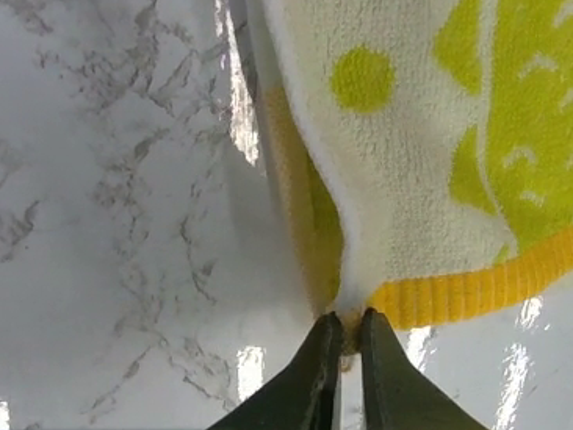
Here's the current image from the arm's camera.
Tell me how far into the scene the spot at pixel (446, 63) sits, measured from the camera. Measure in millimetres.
140 mm
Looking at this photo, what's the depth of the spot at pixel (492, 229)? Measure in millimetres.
162 mm
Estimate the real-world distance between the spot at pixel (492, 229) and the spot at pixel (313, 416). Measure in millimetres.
95 mm
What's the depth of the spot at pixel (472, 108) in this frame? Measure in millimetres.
146 mm
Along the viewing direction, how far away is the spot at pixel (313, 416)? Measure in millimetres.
86 mm
